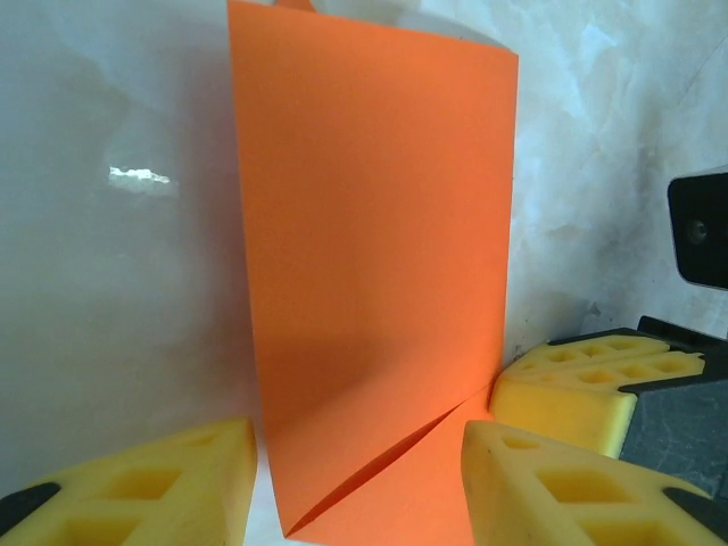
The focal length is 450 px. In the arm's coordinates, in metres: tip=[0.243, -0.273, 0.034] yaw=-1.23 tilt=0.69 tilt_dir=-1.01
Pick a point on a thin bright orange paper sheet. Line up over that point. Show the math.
Thin bright orange paper sheet: pixel (375, 130)
Spot straight below the gripper: (336, 420)
Offset right in the image: about 0.011 m
Offset up in the image: about 0.061 m
Image right, in the arm's axes = (cos(yaw), sin(yaw)) = (cos(-1.23), sin(-1.23)) = (0.334, -0.942)
Image up, in the arm's axes = (-sin(yaw), cos(yaw)) = (0.942, 0.334)
Move = offset right * image right + offset up * image up = 0.011 * (0.334, -0.942) + 0.061 * (0.942, 0.334) = (0.061, 0.010) m
Goal = tip + move = (0.243, -0.273) + (0.061, 0.010) = (0.304, -0.263) m
Length of the move = sqrt(0.061^2 + 0.010^2) = 0.062 m
Lined up already (within 0.02 m)? 0.062 >= 0.02, so no
